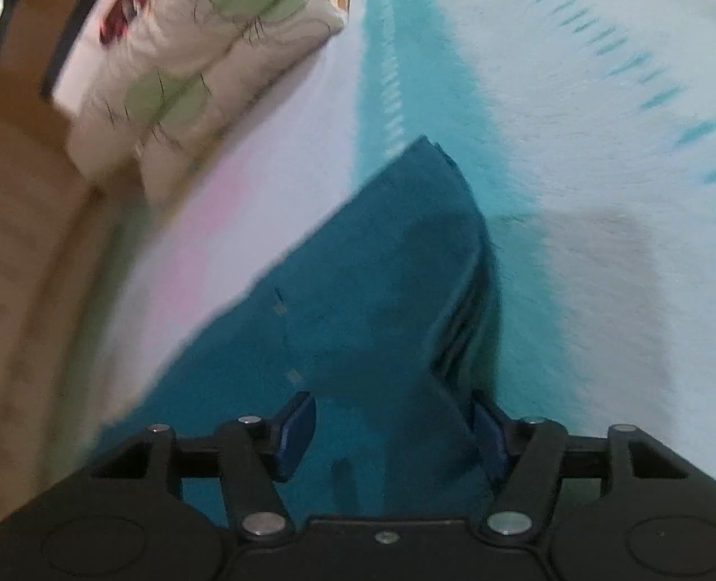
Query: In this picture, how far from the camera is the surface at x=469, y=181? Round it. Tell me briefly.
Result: The depth of the surface at x=469, y=181 is 0.17 meters.
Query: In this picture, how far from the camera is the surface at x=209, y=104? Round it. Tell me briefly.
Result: The depth of the surface at x=209, y=104 is 0.56 meters.
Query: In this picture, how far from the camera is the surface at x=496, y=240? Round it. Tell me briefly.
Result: The depth of the surface at x=496, y=240 is 0.15 meters.
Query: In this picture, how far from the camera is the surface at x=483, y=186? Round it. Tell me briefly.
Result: The depth of the surface at x=483, y=186 is 0.16 meters.
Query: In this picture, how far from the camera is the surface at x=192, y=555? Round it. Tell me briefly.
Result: The depth of the surface at x=192, y=555 is 0.05 meters.
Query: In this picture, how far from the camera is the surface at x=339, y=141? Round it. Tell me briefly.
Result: The depth of the surface at x=339, y=141 is 0.29 meters.
